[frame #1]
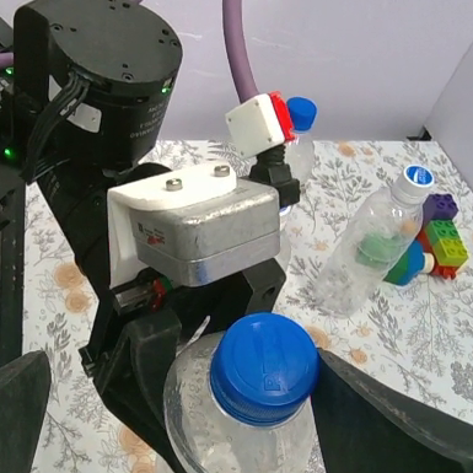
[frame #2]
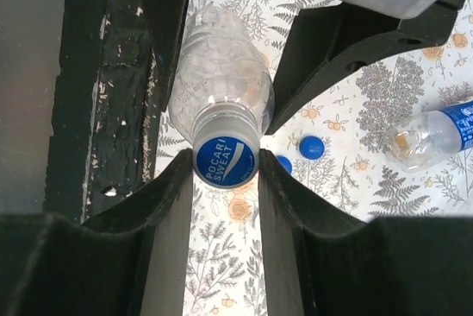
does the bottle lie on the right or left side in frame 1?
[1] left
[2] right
2
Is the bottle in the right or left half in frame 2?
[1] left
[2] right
2
